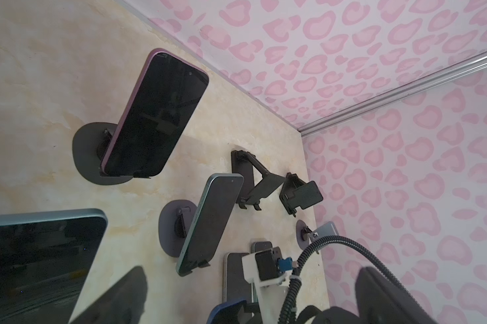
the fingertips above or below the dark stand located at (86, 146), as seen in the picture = Below.
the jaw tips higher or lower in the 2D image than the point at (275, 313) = Higher.
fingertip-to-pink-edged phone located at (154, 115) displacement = Left 10.1 cm, up 1.4 cm, forward 17.1 cm.
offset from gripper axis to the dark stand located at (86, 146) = Left 20.6 cm, down 3.3 cm.
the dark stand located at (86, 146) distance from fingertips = 28.8 cm.
